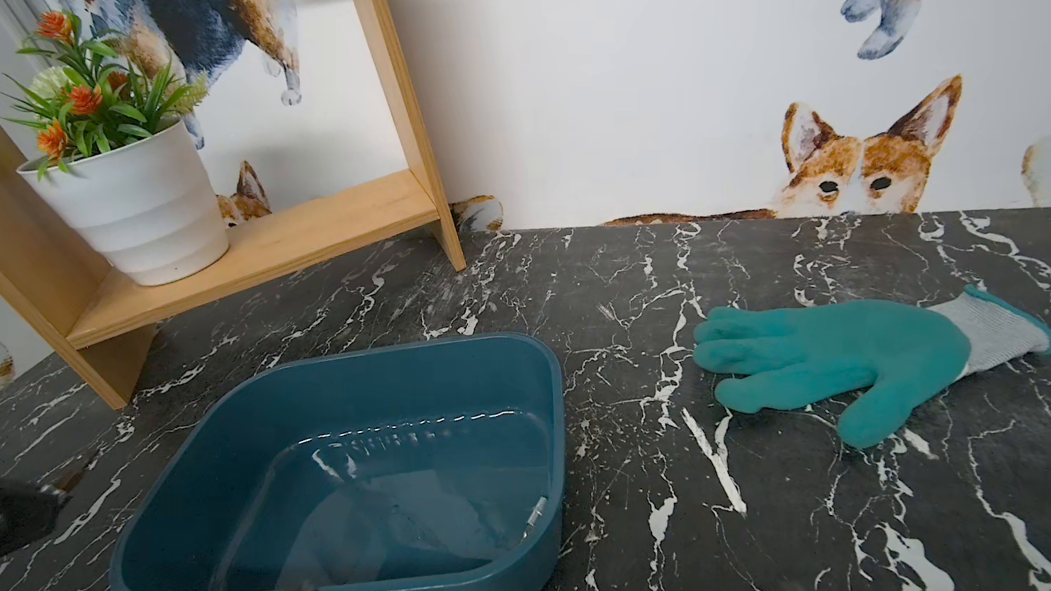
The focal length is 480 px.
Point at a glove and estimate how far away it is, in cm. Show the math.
Location: (808, 353)
Edge pixels: (719, 384), (1009, 359)
Apparent span = √((1009 − 719)² + (384 − 359)²) = 291 px
Physical span ≈ 19.2 cm
Depth = focal length × physical span / apparent span = 480 × 19.2 / 291 = 31.7 cm
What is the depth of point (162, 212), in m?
0.453
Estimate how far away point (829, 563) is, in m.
0.249
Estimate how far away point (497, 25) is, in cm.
50.4
